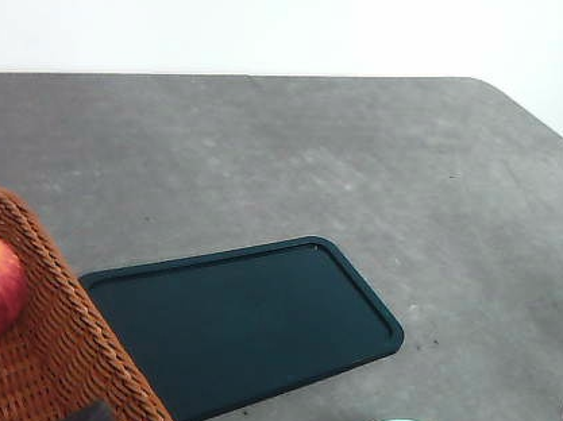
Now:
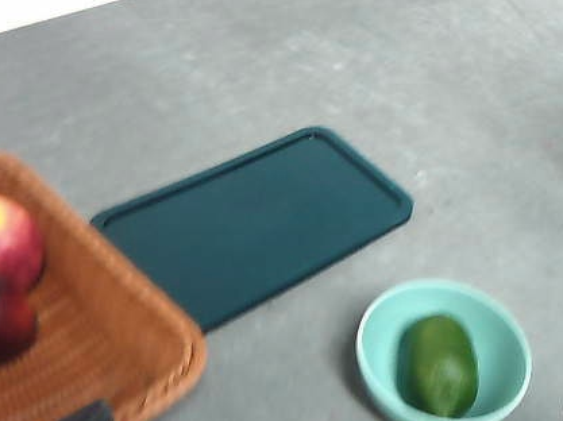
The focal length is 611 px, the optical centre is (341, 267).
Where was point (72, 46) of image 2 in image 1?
[95, 104]
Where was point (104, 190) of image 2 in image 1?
[97, 252]
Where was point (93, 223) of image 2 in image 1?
[82, 283]
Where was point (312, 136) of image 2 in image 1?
[315, 246]
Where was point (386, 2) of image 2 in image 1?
[399, 140]
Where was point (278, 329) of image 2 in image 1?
out of view
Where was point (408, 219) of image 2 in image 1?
[397, 350]
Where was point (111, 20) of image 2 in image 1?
[139, 90]
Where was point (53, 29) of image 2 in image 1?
[80, 83]
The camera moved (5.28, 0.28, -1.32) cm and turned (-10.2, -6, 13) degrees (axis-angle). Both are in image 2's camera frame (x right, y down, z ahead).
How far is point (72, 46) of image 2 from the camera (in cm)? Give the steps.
In image 1: (95, 104)
Lens distortion: small
Without the rotation = (95, 104) rotated by (10.2, 6, -13) degrees = (112, 46)
Parallax in x = 112 - 72 = 40 px
Pixels from centre = 112 - 341 = -229 px
Depth = (focal length · move right - pixels from centre · move ahead) / parallax = (611 · 5.28 - (-229) · (-1.32)) / 40 = (3226.08 - 302.28) / 40 = 2923.8 / 40 = 73.1 cm
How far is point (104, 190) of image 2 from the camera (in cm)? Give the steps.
In image 1: (97, 252)
Lens distortion: small
Without the rotation = (97, 252) rotated by (10.2, 6, -13) degrees = (156, 192)
Parallax in x = 156 - 104 = 52 px
Pixels from centre = 156 - 341 = -185 px
Depth = (focal length · move right - pixels from centre · move ahead) / parallax = (611 · 5.28 - (-185) · (-1.32)) / 52 = (3226.08 - 244.2) / 52 = 2981.88 / 52 = 57.3 cm
